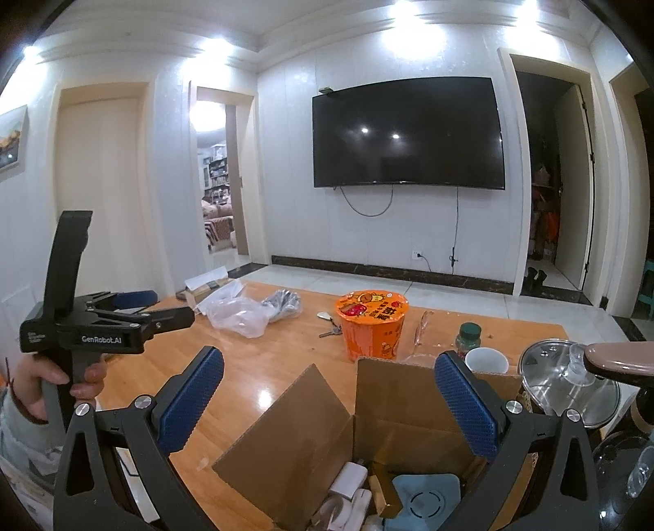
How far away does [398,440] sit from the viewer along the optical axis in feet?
0.683

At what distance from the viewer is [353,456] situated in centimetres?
24.2

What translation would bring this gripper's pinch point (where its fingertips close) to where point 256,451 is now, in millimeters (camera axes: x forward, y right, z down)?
(11, -50, 84)

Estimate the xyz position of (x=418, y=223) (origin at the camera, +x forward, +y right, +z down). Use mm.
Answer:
(1860, 718, -437)

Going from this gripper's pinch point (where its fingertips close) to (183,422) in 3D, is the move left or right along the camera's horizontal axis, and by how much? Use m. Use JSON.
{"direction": "left", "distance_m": 0.052}

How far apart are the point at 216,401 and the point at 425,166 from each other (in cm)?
183.2

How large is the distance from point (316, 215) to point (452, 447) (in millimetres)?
2275

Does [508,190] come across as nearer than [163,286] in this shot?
Yes

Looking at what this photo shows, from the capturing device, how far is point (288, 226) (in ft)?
8.300

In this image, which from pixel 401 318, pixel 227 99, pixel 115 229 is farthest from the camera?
pixel 227 99

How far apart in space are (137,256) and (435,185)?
2.428 metres

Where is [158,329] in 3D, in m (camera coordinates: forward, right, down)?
(0.158, -0.128, 0.039)

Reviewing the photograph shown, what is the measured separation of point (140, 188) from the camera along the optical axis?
152.2cm

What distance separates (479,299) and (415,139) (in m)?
1.270

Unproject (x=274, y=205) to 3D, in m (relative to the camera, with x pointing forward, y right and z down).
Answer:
(2.538, -0.554, -0.774)

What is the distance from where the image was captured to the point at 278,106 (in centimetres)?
211.2

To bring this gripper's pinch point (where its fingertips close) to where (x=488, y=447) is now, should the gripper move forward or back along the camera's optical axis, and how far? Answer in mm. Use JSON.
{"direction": "back", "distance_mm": 74}

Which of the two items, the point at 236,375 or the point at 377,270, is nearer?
the point at 236,375

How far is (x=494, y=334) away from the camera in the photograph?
1.600ft

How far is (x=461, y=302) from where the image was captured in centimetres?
162.5

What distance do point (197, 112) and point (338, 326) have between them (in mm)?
2432

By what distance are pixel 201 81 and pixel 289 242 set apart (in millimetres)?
1925

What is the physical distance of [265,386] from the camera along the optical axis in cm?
41.9

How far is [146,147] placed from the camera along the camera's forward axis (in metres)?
1.380

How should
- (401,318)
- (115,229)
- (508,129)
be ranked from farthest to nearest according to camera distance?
(115,229) > (508,129) > (401,318)

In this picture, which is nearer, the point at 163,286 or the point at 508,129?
the point at 508,129

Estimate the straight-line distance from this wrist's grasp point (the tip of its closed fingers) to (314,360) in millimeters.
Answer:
380
